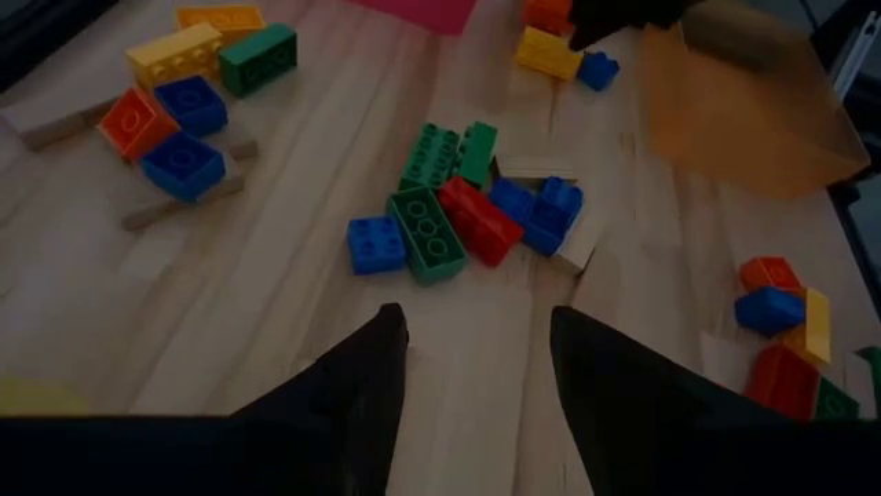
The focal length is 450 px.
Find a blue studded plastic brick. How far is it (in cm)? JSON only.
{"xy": [375, 239], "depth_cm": 28.9}
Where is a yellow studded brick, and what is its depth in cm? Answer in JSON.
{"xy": [179, 55], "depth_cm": 31.6}
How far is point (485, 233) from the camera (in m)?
0.307
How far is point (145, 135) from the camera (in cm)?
26.2
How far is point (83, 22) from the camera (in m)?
0.343
